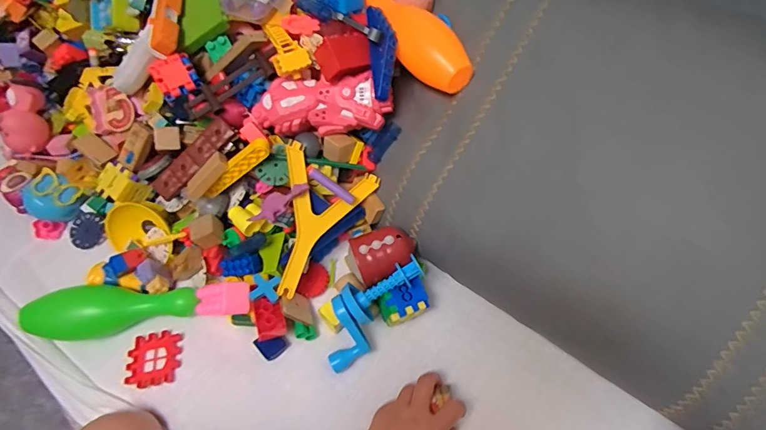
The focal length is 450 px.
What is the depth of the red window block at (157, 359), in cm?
53.8
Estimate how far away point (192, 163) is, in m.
0.557
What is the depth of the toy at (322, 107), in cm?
55.6
